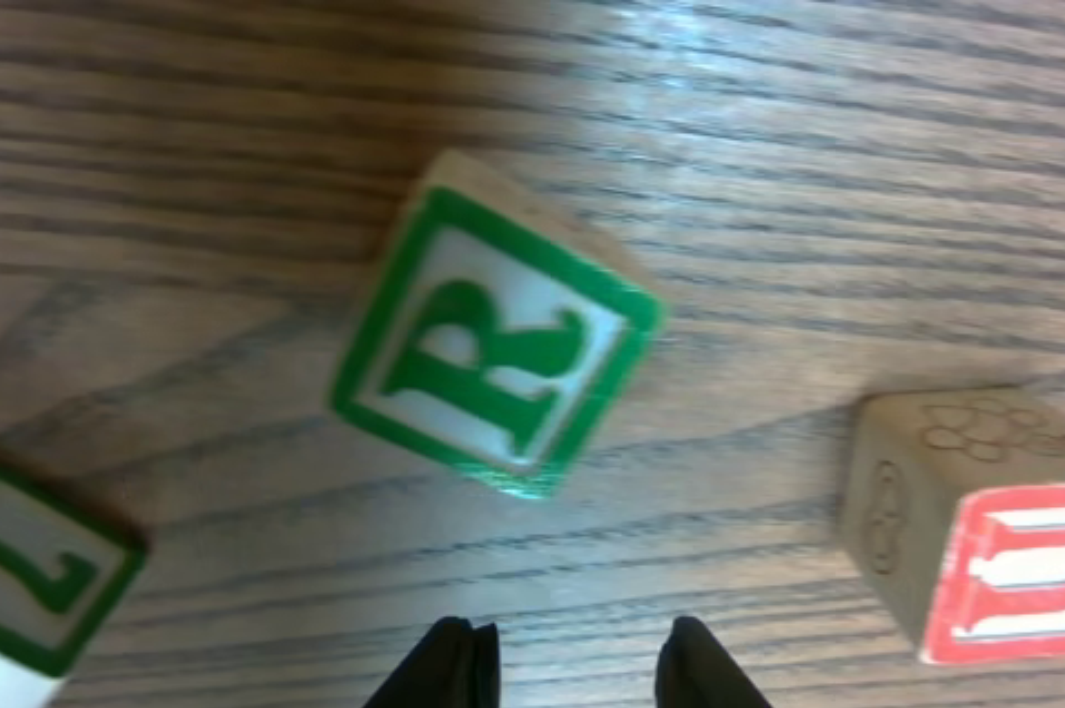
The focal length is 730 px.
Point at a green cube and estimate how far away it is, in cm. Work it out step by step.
Position in the image: (509, 330)
Edges: (385, 278), (616, 393)
Size in pixels = √((616 − 385)² + (393 − 278)²) = 258 px
True size ≈ 2.9 cm
Depth = focal length × true size / size in pixels = 730 × 2.9 / 258 = 8.2 cm
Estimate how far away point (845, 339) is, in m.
0.12
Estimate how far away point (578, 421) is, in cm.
8.5
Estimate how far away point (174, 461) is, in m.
0.12
